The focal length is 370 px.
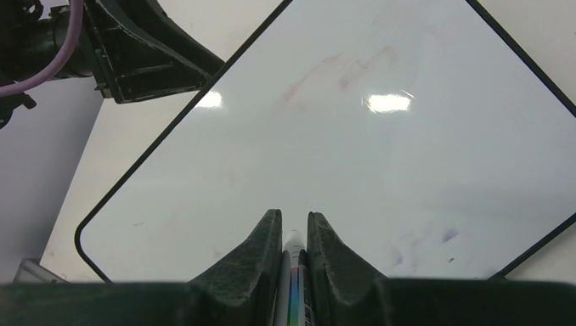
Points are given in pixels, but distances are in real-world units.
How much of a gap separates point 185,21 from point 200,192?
0.483m

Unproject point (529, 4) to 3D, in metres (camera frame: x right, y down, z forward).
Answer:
(0.267, -0.175, 0.396)

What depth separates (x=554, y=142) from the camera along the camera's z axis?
0.948ft

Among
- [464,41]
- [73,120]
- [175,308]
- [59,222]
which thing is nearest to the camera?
[175,308]

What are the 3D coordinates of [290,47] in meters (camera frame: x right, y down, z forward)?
(0.003, -0.099, 0.316)

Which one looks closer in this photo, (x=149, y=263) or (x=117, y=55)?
(x=117, y=55)

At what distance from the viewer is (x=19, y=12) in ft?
1.088

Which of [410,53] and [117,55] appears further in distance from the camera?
[117,55]

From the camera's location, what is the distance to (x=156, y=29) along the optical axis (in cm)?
35.2

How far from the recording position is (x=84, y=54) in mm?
331

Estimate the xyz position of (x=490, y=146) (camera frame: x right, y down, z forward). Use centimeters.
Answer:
(16.8, -1.4, 29.8)

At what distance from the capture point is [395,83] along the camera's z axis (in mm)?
305

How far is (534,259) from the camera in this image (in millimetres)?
317

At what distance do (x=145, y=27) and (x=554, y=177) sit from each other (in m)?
0.383

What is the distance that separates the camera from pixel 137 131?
0.685m

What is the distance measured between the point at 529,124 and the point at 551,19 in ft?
0.560

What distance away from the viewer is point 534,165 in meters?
0.293

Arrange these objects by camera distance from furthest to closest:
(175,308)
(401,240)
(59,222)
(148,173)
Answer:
(59,222), (148,173), (401,240), (175,308)

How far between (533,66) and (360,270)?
0.950ft

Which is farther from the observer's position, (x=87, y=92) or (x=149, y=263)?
(x=87, y=92)

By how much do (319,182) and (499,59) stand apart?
178 mm

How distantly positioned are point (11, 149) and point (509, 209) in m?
0.819

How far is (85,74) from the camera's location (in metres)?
0.353
